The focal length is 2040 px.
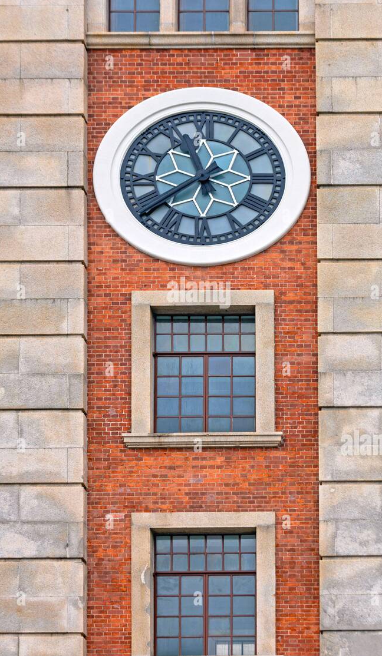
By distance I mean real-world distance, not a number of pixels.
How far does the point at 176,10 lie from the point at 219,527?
34.9ft

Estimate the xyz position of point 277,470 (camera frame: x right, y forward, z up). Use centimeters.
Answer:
(165, 3872, -272)

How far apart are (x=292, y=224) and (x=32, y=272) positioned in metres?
5.15

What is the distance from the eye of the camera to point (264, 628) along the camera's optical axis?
124 ft

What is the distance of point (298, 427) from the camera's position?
38.9 metres

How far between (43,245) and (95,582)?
6.55 metres

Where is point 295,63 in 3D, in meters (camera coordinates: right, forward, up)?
(2.08, 40.75, 5.30)

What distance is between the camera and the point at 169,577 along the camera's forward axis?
3852 centimetres

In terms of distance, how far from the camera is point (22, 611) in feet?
123

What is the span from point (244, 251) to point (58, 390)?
4.57 meters

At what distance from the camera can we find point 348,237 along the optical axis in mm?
39264

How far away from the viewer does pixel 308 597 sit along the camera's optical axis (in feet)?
125

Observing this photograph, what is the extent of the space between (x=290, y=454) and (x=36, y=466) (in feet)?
15.8

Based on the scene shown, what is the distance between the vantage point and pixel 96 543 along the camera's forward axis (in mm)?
38460

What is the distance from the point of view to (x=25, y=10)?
133 ft

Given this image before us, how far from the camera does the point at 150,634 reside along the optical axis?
125ft

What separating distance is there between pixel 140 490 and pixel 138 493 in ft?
0.23

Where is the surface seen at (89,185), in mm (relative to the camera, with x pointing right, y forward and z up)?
(-2006, 40185, 2809)
